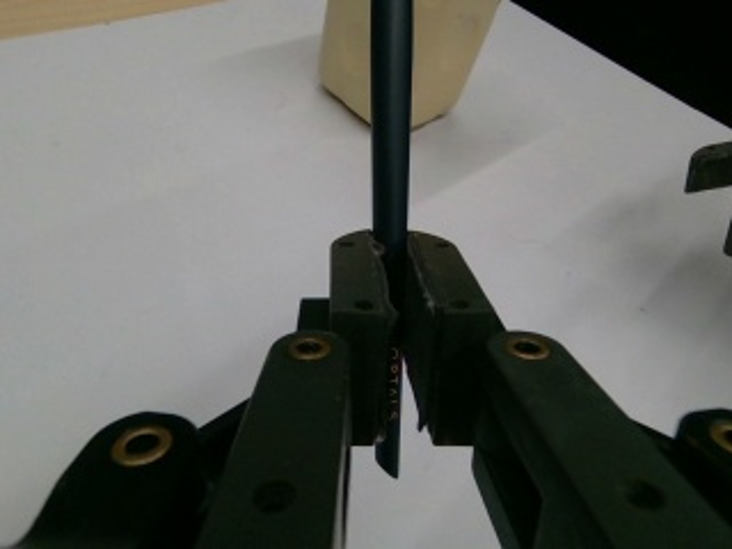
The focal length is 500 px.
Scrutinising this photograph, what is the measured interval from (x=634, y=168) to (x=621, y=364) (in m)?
0.18

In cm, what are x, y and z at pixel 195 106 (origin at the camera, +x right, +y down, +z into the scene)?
(-10.5, -10.4, 30.3)

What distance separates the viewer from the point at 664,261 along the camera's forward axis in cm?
30.7

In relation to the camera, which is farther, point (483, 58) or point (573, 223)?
point (483, 58)

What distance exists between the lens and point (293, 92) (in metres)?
0.34

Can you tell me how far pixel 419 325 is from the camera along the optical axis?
0.303 ft

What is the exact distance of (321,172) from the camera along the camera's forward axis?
290 millimetres

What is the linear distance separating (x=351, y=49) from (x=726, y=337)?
272 millimetres

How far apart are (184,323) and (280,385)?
0.520ft

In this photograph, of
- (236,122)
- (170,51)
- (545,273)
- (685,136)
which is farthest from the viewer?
(685,136)

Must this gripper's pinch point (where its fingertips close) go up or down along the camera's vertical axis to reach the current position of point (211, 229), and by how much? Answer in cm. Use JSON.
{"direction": "up", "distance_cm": 3.0}

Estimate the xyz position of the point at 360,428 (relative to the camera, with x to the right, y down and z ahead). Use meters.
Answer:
(-0.001, 0.027, 0.087)

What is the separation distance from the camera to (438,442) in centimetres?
8.8

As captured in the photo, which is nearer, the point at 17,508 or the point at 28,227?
the point at 17,508

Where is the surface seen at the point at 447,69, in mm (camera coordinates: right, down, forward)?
(50, -126, 305)

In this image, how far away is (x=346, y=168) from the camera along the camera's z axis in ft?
0.98

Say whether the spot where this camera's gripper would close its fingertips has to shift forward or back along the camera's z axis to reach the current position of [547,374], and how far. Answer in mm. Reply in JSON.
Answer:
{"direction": "back", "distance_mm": 44}

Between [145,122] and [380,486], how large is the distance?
0.24m

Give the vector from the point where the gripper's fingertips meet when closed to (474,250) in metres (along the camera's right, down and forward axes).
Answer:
(0.053, -0.021, 0.164)

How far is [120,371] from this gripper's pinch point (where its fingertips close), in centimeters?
13.3

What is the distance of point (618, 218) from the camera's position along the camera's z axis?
32.5 cm

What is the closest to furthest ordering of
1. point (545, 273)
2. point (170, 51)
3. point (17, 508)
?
point (17, 508) < point (545, 273) < point (170, 51)

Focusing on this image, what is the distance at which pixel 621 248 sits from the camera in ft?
1.01

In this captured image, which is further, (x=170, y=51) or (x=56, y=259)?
(x=170, y=51)

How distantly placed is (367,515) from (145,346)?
10.9 cm

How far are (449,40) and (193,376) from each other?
0.753ft

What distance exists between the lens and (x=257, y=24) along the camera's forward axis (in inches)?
14.98
